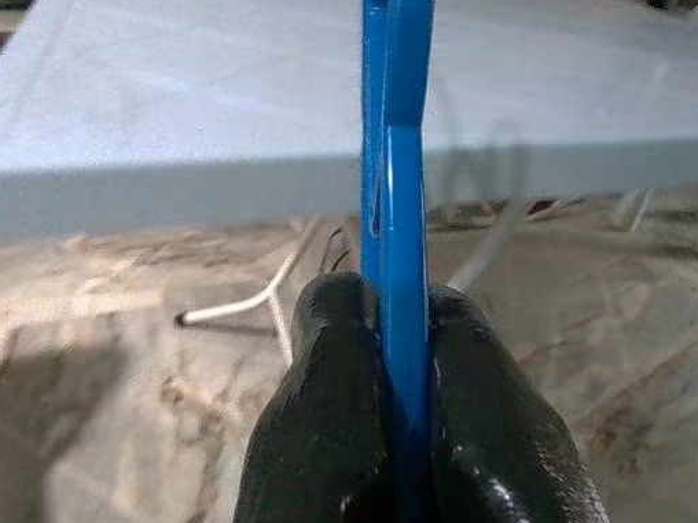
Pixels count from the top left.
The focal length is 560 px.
- I need to know which is nearer the camera, point (305, 246) or point (173, 490).
A. point (305, 246) B. point (173, 490)
- B
- I need to know which is nearer the camera, point (536, 158) or point (322, 48).
A. point (322, 48) B. point (536, 158)
- B
- I need to know which is nearer the camera, point (521, 105) or point (629, 450).
A. point (629, 450) B. point (521, 105)
- B
- distance camera point (286, 273)
A. 1473 mm B. 1039 mm
- B
- Point (305, 246) to point (322, 48), how far?
A. 192 mm B. 564 mm C. 112 mm D. 329 mm
- B
- How far would I have to move to get from point (286, 273) to point (521, 105) in a straight line?
A. 343 mm B. 680 mm
- B
- Find the real distance, not the image one, between point (536, 158) and point (173, 490).
A. 2477 mm B. 770 mm C. 1381 mm
- B
